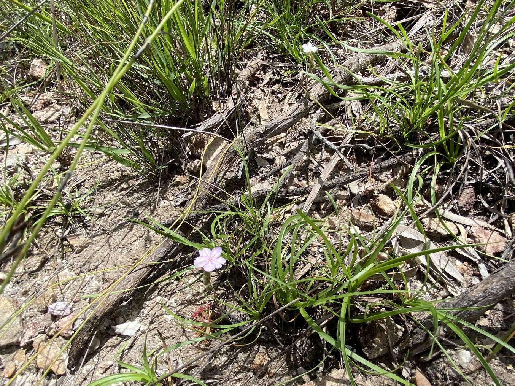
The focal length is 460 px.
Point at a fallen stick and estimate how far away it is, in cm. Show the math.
Location: (209, 196)
Edges: (69, 367), (388, 44)
Size in the image = √((388 − 69)² + (367 − 44)²) = 454 px
Actual size ≈ 49.7 cm
Depth = focal length × actual size / size in the image = 460 × 49.7 / 454 = 50.4 cm
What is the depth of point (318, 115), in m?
0.547
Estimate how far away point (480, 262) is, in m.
0.443
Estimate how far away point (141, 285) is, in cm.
47.8
